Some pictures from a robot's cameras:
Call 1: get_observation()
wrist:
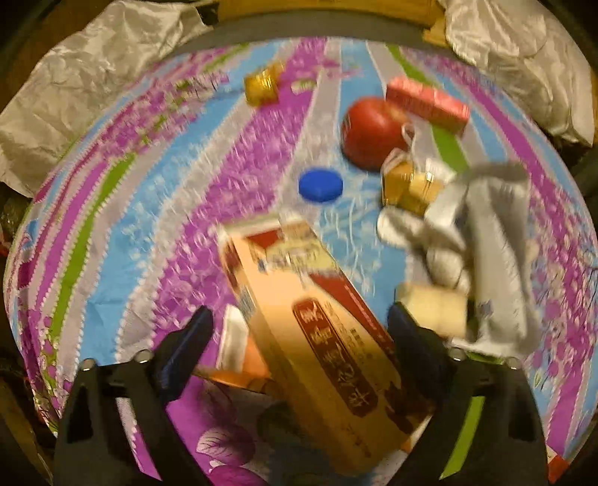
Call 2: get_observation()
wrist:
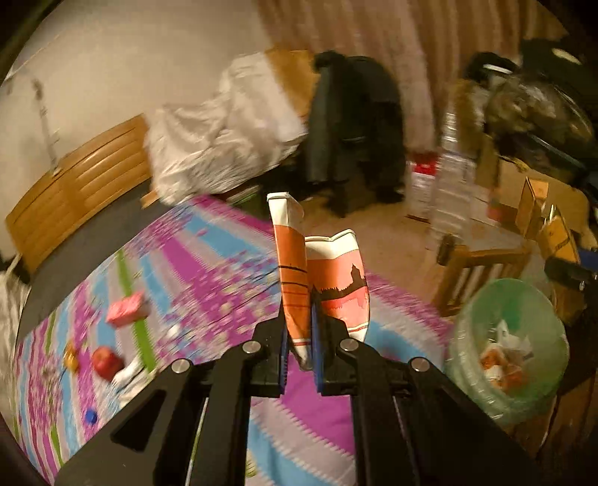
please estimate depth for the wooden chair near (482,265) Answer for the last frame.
About 41.7 centimetres
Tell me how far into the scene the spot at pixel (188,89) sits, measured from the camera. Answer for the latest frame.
About 137.0 centimetres
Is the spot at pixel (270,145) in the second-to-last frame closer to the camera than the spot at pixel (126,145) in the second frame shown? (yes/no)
Yes
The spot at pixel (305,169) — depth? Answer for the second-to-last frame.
About 21.9 centimetres
